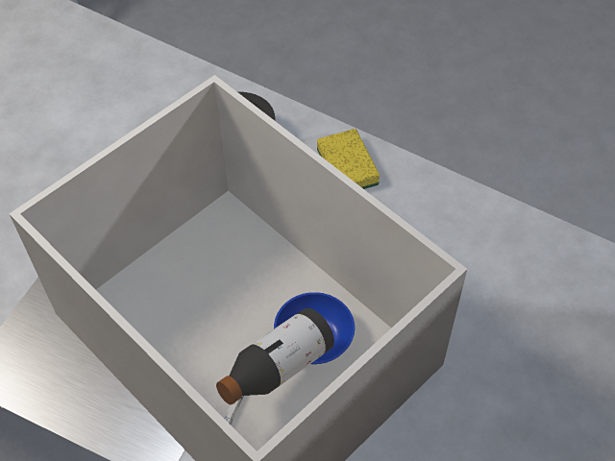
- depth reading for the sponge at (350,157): 4 ft
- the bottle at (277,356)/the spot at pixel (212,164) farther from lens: the spot at pixel (212,164)
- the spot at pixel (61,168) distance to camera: 4 ft
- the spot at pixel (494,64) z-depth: 8 ft
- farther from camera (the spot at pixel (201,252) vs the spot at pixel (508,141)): the spot at pixel (508,141)
